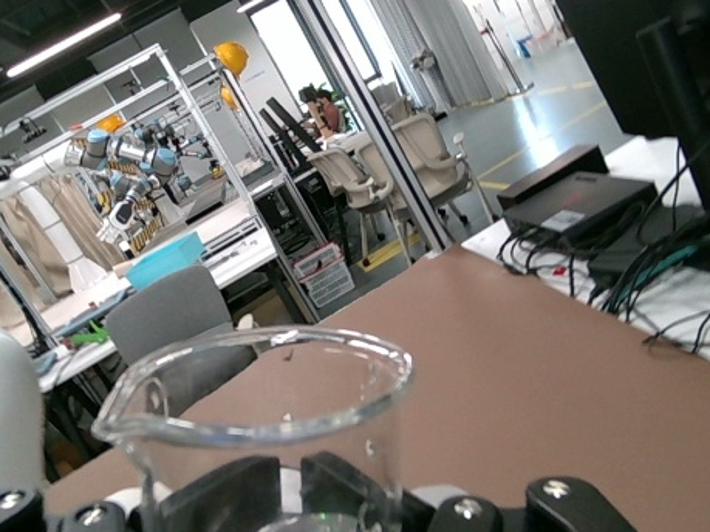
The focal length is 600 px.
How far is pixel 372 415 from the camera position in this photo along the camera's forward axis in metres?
0.10

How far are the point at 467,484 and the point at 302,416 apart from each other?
57.8 centimetres

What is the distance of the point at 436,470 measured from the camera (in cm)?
71.3

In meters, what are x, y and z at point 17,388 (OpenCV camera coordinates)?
(-0.251, 0.092, 0.441)

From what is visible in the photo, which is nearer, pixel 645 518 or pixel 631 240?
pixel 645 518

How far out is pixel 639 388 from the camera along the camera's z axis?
664 mm

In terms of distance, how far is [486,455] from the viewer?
0.69 metres

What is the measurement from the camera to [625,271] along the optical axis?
82.8 centimetres

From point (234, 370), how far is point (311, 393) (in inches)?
0.76

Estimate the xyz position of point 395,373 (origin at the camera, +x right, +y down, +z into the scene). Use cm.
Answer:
(0.8, 2.2, 12.4)

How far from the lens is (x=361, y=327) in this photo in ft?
3.91

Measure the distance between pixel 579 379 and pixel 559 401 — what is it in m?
0.04

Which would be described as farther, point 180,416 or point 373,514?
point 180,416

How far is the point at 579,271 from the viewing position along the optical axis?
3.113 ft

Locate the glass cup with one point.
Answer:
(262, 424)

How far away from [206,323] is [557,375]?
1609mm

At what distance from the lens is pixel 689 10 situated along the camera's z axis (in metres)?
0.69

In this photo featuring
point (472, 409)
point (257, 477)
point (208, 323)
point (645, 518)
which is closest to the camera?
point (257, 477)
